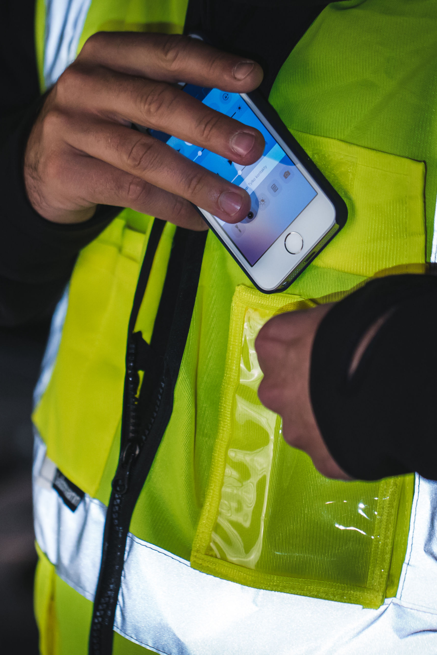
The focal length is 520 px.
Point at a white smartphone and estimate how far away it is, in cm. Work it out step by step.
Location: (271, 192)
Endpoints: (218, 89), (301, 272)
Span in pixels = √((301 − 218)² + (272 − 89)²) = 201 px
Actual span ≈ 11.0 cm
Depth = focal length × actual span ÷ span in pixels = 520 × 11.0 ÷ 201 = 28.5 cm
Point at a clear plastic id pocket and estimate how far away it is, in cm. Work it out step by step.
Location: (291, 495)
Endpoints: (236, 291), (343, 600)
Span in pixels = √((343 − 236)² + (600 − 291)²) = 327 px
Actual span ≈ 17.6 cm
Depth = focal length × actual span ÷ span in pixels = 520 × 17.6 ÷ 327 = 28.0 cm
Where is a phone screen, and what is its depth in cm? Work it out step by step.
Location: (256, 177)
Endpoints: (193, 84), (281, 234)
Span in pixels = √((281 − 193)² + (234 − 84)²) = 174 px
Actual span ≈ 9.7 cm
Depth = focal length × actual span ÷ span in pixels = 520 × 9.7 ÷ 174 = 29.0 cm
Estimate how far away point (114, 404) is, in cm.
34.9
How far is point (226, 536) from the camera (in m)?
0.288
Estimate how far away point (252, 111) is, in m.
0.286
